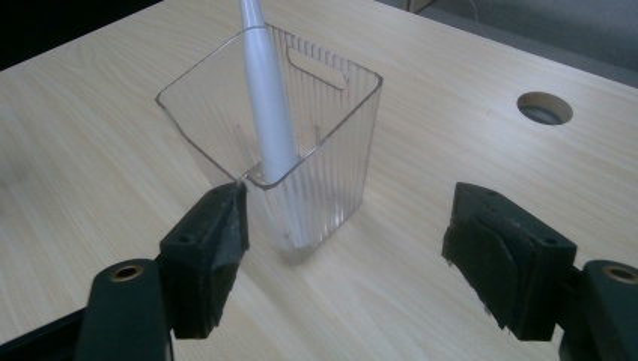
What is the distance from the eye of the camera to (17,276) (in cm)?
24.8

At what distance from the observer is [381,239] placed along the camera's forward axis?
249 mm

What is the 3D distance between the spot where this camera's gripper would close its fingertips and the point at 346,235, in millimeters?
145

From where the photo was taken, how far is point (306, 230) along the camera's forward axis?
210 mm

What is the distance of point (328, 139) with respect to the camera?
0.162m

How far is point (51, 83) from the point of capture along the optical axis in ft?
1.310

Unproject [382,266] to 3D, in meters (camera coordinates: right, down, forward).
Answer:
(0.047, 0.062, 0.236)

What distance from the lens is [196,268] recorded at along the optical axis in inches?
2.63

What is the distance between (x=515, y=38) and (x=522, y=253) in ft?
6.465

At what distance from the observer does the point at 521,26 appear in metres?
1.692

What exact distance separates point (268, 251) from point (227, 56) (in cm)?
14.3

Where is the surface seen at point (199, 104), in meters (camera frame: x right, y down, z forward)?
(-0.081, -0.053, 0.223)

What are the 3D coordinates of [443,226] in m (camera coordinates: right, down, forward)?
(0.097, 0.035, 0.252)

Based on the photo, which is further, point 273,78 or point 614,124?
point 614,124

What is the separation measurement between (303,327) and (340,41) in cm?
34.7

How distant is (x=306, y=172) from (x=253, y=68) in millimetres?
92

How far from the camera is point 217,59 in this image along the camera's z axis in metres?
0.218

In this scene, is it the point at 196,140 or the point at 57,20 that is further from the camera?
the point at 57,20

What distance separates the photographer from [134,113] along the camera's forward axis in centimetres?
35.2

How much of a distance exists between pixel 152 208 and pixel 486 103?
1.103ft

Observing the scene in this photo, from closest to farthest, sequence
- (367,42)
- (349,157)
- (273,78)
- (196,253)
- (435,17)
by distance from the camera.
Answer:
(196,253) → (349,157) → (273,78) → (367,42) → (435,17)

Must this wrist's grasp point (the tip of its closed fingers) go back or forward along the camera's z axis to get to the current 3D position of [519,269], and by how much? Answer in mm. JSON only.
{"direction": "back", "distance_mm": 41}

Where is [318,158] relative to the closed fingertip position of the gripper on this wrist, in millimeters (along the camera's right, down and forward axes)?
(-9, -20, 52)

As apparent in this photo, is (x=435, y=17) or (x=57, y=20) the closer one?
(x=57, y=20)

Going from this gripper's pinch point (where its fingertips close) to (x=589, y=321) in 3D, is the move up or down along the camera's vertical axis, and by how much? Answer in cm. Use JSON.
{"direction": "down", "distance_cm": 1.7}

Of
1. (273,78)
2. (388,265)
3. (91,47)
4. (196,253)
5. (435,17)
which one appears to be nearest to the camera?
(196,253)

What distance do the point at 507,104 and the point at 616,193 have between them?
0.400ft
